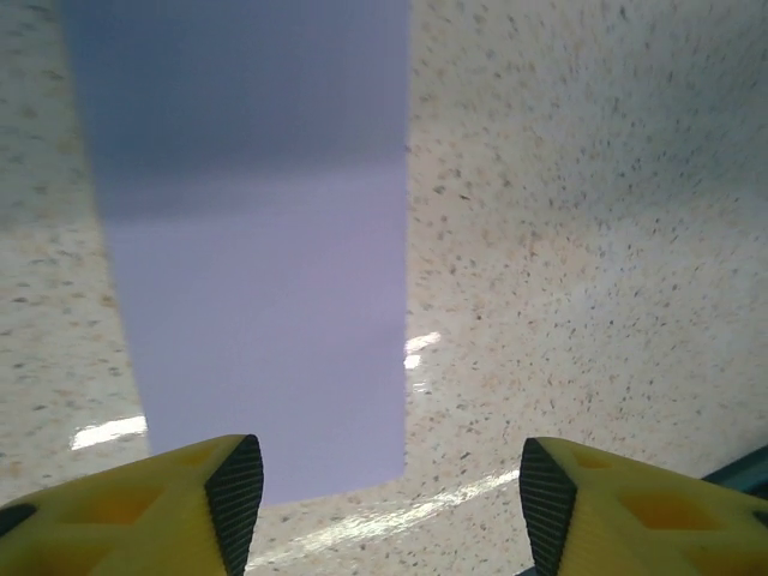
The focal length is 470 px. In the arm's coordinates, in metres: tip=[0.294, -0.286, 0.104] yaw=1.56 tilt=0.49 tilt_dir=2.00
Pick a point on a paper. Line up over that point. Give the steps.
Paper: pixel (244, 120)
Where the gripper would land: (284, 318)
Error right in the image ≈ -0.009 m
Error up in the image ≈ 0.069 m
Image right, in the arm's axes = (cos(yaw), sin(yaw)) = (cos(1.56), sin(1.56)) = (0.011, 1.000)
Image up, in the arm's axes = (-sin(yaw), cos(yaw)) = (-1.000, 0.011)
Move = error right * image right + error up * image up = -0.009 * (0.011, 1.000) + 0.069 * (-1.000, 0.011) = (-0.069, -0.008) m
Target = tip + move = (0.294, -0.286) + (-0.069, -0.008) = (0.225, -0.294) m
Length of the move = sqrt((-0.069)^2 + (-0.008)^2) = 0.069 m
Already lined up (within 0.02 m)? 0.069 >= 0.02, so no
